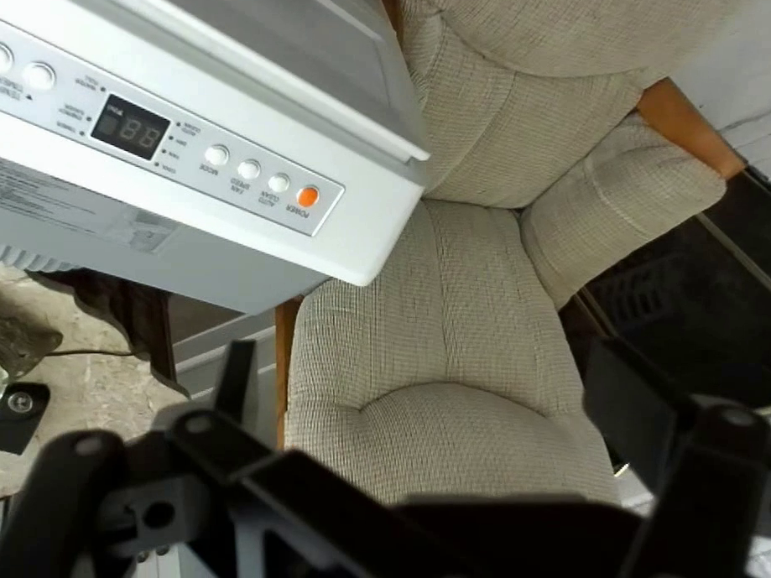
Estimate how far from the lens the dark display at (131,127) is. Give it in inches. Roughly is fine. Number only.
15

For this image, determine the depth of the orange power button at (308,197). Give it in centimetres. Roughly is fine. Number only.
45

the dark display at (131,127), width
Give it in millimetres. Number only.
38

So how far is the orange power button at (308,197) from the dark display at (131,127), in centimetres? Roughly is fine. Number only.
14

